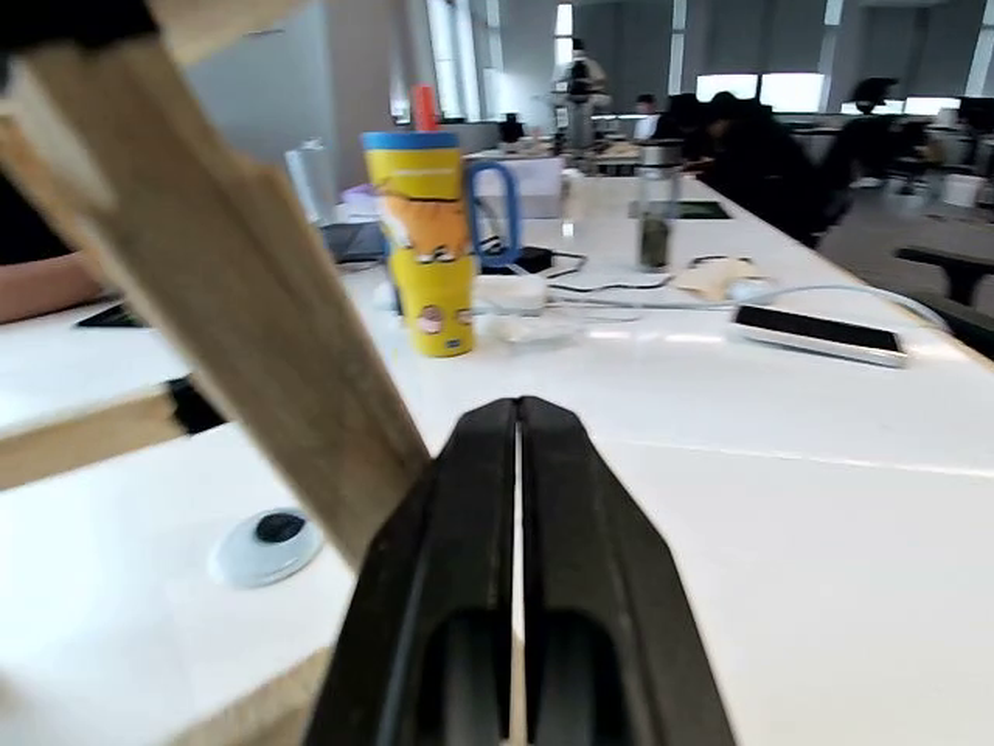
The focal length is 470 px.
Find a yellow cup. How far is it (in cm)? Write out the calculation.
Location: (415, 167)
Opposite edges: (408, 132), (449, 354)
Apparent size = √((449 − 408)² + (354 − 132)²) = 226 px
Real size ≈ 19.8 cm
Distance from the camera = focal length × real size / apparent size = 470 × 19.8 / 226 = 41.2 cm
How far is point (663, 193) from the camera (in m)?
0.68
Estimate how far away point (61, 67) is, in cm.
6.9
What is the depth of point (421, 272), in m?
0.44
